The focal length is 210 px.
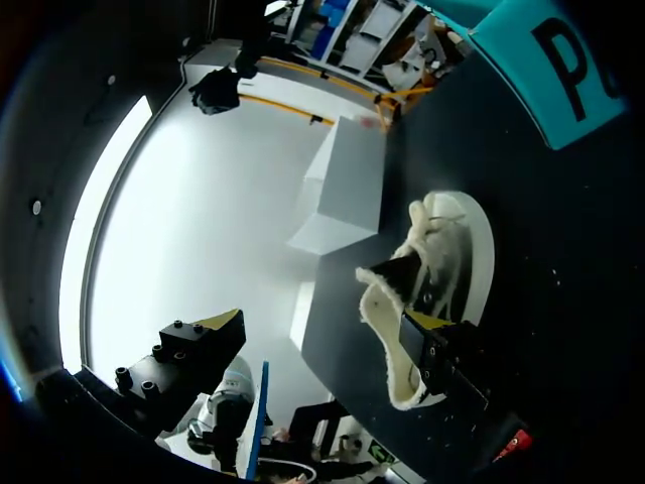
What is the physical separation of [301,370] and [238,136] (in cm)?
204.0

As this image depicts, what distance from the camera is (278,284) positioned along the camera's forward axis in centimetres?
154.4

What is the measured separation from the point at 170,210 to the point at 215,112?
0.824 meters

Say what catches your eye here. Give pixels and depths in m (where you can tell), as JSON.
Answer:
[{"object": "teal shoebox", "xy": [544, 72]}, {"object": "insole", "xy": [260, 413]}, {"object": "white box", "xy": [347, 192], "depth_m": 0.447}, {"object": "shoe", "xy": [423, 272], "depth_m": 0.173}]

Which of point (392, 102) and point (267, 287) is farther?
point (392, 102)

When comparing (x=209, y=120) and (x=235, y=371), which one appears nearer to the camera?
(x=235, y=371)

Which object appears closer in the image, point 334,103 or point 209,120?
point 209,120

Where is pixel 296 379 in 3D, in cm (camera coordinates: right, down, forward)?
(-21.8, 111.6, 142.8)

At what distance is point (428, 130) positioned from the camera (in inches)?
13.48

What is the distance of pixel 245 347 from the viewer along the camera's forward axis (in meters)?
1.371

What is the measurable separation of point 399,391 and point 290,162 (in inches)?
70.45

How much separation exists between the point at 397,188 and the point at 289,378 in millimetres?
1618

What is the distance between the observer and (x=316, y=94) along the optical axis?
5.894ft

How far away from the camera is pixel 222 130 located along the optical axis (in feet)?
5.234

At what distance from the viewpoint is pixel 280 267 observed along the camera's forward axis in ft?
5.156

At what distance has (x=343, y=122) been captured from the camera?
487mm

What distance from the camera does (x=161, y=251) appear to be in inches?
50.91

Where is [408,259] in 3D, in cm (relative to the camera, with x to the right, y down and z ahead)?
(8.1, 1.9, 19.3)
